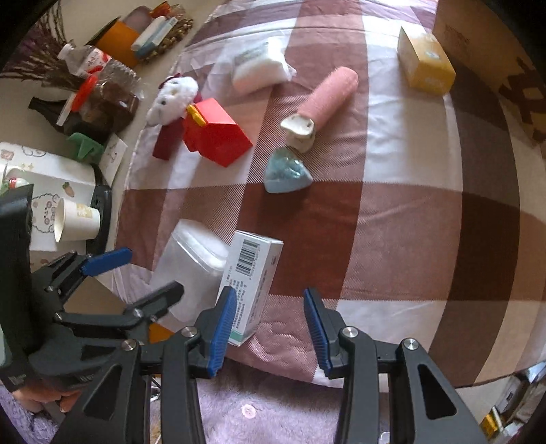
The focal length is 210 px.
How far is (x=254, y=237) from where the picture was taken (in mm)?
155

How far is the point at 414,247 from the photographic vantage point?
5.85 inches

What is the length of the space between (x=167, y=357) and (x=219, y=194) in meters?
0.171

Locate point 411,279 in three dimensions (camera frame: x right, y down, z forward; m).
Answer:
(0.123, 0.037, 0.148)

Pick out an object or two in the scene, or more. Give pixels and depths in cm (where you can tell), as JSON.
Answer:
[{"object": "pouch", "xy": [187, 270], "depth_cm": 17.2}, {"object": "red toy box", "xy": [214, 131], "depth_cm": 15.6}, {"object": "carton", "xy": [252, 279], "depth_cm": 15.4}, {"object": "plush toy", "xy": [174, 95], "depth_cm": 18.5}, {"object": "paper cup", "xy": [76, 220]}, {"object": "cardboard box", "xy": [491, 58]}]

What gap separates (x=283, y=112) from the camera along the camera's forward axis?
192mm

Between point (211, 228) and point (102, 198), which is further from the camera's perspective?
point (102, 198)

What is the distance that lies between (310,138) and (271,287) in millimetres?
138

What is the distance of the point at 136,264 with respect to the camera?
0.246 m

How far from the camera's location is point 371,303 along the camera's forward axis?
0.518ft

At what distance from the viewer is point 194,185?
0.722 ft

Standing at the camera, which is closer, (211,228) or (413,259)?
(413,259)

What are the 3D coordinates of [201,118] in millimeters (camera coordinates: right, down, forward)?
(-55, -98, 148)

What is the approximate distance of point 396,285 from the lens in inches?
5.99

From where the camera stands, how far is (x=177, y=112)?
19.9 centimetres

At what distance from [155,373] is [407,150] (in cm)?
24.0

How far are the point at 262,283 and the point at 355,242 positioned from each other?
8.4 cm

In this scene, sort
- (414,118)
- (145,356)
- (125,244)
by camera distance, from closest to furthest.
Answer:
(145,356), (414,118), (125,244)
